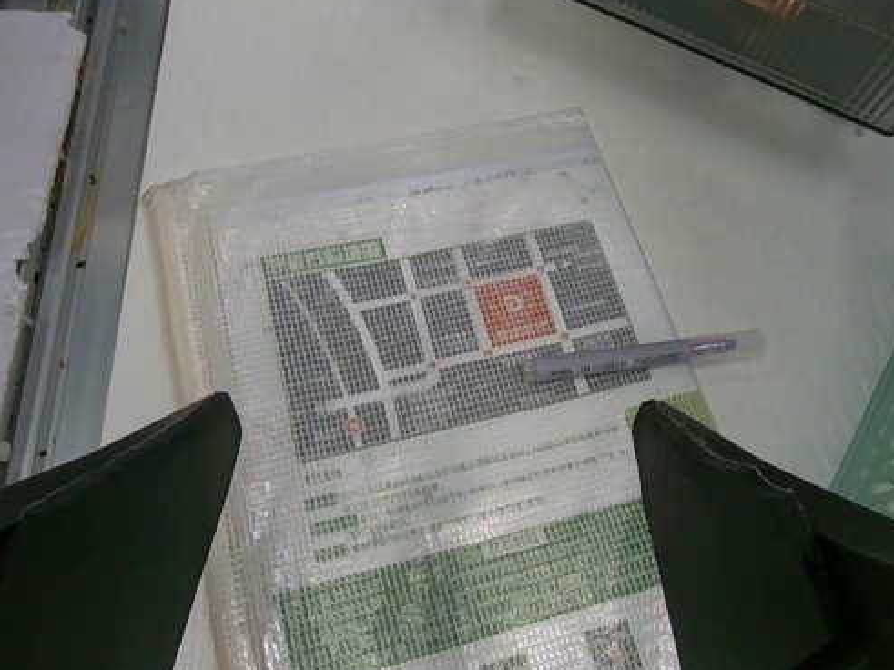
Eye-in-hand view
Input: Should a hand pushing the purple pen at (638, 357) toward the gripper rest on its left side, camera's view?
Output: no
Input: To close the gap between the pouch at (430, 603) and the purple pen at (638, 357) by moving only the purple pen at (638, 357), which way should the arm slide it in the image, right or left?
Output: left
